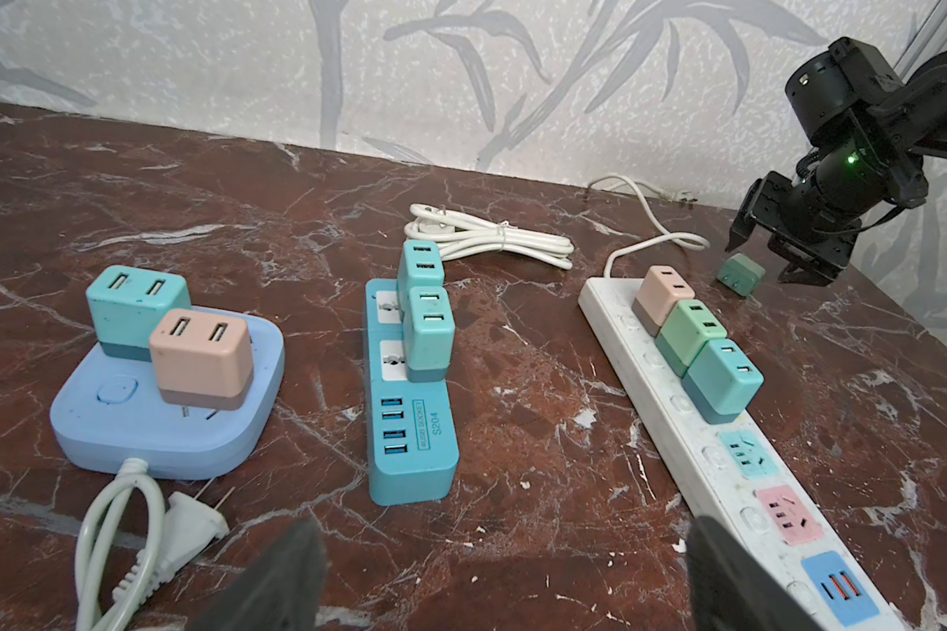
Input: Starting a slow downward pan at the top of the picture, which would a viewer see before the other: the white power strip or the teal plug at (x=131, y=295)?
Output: the teal plug
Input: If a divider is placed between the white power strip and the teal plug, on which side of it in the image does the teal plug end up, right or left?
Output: left
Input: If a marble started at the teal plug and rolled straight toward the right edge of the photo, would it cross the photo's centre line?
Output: yes
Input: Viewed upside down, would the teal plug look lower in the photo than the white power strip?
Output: yes
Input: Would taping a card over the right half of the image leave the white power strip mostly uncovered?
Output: no
